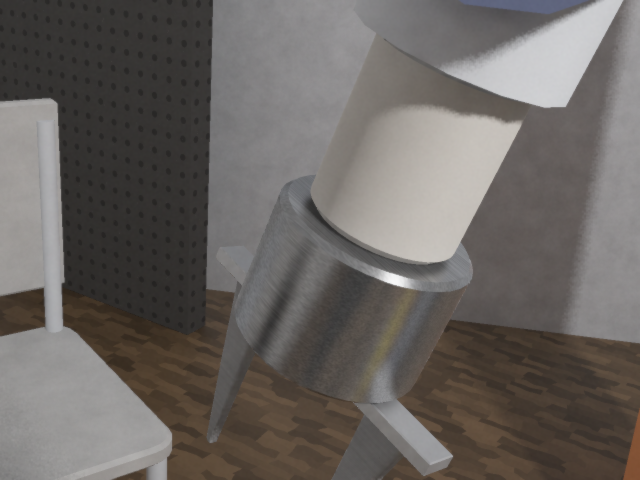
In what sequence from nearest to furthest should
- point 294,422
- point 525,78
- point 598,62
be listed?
point 525,78 → point 294,422 → point 598,62

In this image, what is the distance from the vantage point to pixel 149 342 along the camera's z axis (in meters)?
2.41

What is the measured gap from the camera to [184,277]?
94.52 inches

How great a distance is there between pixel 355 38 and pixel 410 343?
2222mm

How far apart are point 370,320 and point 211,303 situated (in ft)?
7.95

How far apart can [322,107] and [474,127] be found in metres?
2.28

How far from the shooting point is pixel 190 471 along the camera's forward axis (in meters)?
1.88

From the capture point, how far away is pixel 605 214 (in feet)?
8.18

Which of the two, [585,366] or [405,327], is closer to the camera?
[405,327]

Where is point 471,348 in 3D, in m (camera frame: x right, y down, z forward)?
(0.438, 0.314, 2.507)

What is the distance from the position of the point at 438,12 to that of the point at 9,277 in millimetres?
1273

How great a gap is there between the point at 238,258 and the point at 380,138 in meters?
0.11

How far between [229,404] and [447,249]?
132 mm

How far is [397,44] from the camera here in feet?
0.81

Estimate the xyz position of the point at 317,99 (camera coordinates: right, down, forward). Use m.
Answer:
(-0.007, -0.405, 2.502)

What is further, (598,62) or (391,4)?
(598,62)

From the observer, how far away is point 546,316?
103.47 inches

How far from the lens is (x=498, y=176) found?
2.50 metres

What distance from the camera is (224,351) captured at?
363 millimetres

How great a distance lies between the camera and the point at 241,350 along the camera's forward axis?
35.4 cm

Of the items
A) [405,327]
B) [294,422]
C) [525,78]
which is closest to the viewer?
[525,78]

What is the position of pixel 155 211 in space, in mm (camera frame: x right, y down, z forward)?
(-454, -79, 2392)

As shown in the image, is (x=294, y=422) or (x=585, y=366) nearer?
(x=294, y=422)
